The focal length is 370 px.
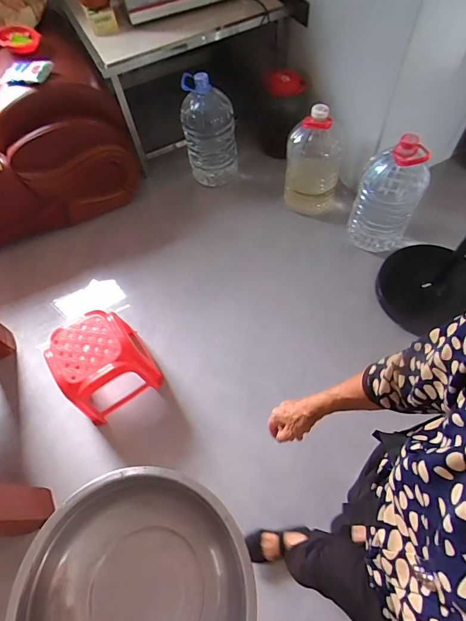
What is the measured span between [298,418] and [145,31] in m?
1.65

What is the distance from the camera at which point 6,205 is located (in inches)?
61.42

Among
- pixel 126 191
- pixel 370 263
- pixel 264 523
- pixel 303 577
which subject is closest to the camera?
pixel 303 577

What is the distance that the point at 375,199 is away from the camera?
143.3 cm

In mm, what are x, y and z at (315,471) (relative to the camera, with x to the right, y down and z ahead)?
(280, 547, 1255)

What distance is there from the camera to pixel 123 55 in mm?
1583

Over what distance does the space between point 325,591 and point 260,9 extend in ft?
6.39

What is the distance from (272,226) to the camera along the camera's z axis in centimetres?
170.3

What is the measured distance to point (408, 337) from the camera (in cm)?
138.0

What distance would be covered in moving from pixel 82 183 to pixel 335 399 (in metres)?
1.49

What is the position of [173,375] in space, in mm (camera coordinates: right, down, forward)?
(-221, 238, 1363)

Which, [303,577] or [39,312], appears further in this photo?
[39,312]

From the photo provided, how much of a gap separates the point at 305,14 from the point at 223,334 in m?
1.35

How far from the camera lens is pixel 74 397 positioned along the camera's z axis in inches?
44.84

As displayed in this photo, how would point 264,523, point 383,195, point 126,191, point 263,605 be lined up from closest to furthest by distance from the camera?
1. point 263,605
2. point 264,523
3. point 383,195
4. point 126,191

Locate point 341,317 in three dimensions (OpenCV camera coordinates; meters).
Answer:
(0.440, 0.028, 1.496)

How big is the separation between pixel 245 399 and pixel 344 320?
509mm

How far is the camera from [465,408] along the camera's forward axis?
292mm

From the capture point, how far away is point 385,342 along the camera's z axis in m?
1.39

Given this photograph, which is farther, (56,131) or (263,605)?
(56,131)

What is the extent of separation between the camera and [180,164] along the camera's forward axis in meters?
1.75

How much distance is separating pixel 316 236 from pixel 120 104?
100.5cm

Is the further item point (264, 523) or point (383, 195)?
point (383, 195)
